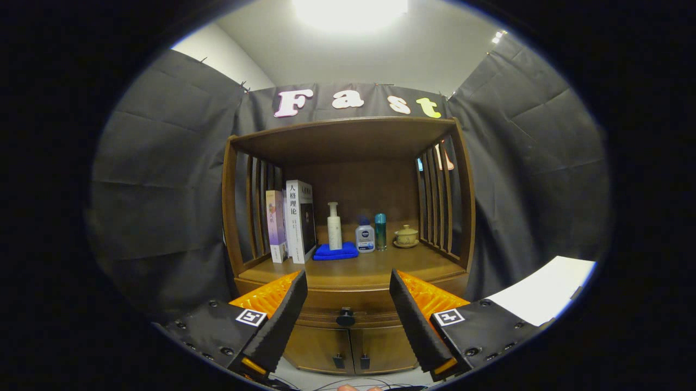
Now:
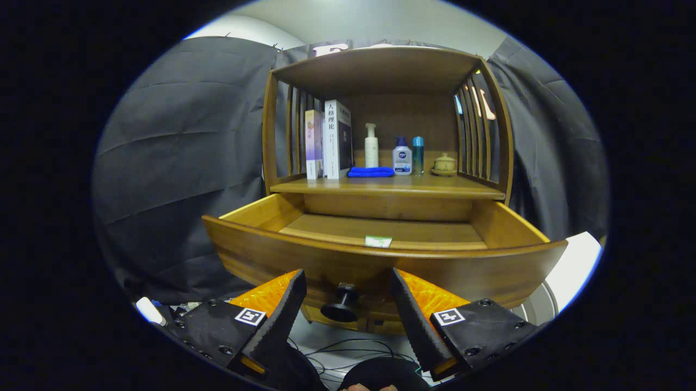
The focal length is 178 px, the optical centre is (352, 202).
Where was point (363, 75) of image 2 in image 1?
[326, 147]
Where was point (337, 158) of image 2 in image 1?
[301, 242]
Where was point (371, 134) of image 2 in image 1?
[333, 213]
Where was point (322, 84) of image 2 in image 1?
[283, 154]
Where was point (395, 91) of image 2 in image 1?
[357, 159]
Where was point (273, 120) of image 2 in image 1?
[233, 205]
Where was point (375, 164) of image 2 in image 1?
[339, 244]
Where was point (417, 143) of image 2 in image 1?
[380, 220]
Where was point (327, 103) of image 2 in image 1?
[289, 183]
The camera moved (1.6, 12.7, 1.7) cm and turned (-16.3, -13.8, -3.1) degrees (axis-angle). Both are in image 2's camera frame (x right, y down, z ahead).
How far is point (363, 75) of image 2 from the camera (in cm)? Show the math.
Same point in image 1: (326, 147)
Lens distortion: too large to triangulate
Depth by eye ≈ 39.7 cm
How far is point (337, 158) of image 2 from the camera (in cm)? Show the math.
Same point in image 1: (301, 242)
Lens distortion: too large to triangulate
Depth by eye ≈ 47.4 cm
